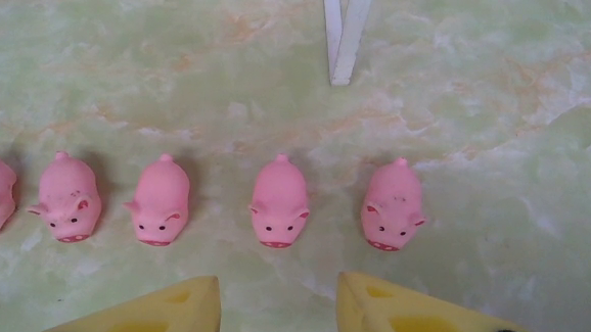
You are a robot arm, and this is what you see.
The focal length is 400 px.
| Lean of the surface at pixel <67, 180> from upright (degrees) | 78 |
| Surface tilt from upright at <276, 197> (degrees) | 86 |
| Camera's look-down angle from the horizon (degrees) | 69 |
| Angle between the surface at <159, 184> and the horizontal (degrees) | 4 |
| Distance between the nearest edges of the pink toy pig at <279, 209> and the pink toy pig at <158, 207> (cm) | 3.5 |
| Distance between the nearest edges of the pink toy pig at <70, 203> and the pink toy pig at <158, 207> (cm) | 2.0 |
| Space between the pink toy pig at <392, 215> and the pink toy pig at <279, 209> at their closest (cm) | 2.9 |
